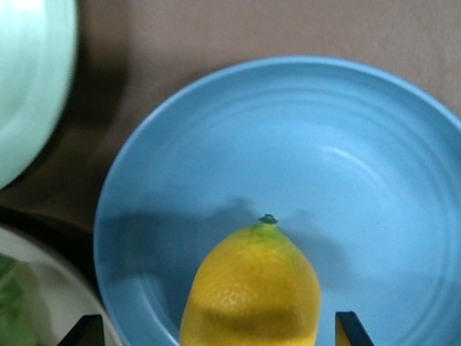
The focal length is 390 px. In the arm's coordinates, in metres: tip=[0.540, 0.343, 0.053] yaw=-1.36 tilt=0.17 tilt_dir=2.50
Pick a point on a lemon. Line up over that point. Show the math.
Lemon: at (249, 323)
Going straight down, the gripper lands at: (220, 318)
Gap right in the image ≈ 0.013 m
Gap up in the image ≈ 0.002 m
Image right, in the arm's axes = (cos(yaw), sin(yaw)) = (cos(-1.36), sin(-1.36)) = (0.209, -0.978)
Image up, in the arm's axes = (-sin(yaw), cos(yaw)) = (0.978, 0.209)
Move = gap right × image right + gap up × image up = 0.013 × (0.209, -0.978) + 0.002 × (0.978, 0.209) = (0.005, -0.012) m
New position = tip + move = (0.540, 0.343) + (0.005, -0.012) = (0.545, 0.331) m
Distance to move = √(0.005² + (-0.012)²) = 0.013 m
Lined up before the move (within 0.02 m)? 0.013 < 0.02, so yes
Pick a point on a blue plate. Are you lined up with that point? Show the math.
Blue plate: at (373, 178)
Going straight down, the gripper lands at: (220, 318)
Gap right in the image ≈ 0.069 m
Gap up in the image ≈ 0.049 m
Image right, in the arm's axes = (cos(yaw), sin(yaw)) = (cos(-1.36), sin(-1.36)) = (0.209, -0.978)
Image up, in the arm's axes = (-sin(yaw), cos(yaw)) = (0.978, 0.209)
Move = gap right × image right + gap up × image up = 0.069 × (0.209, -0.978) + 0.049 × (0.978, 0.209) = (0.062, -0.057) m
New position = tip + move = (0.540, 0.343) + (0.062, -0.057) = (0.602, 0.286) m
Distance to move = √(0.062² + (-0.057)²) = 0.084 m
Lined up (within 0.02 m)? 0.084 ≥ 0.02, so no
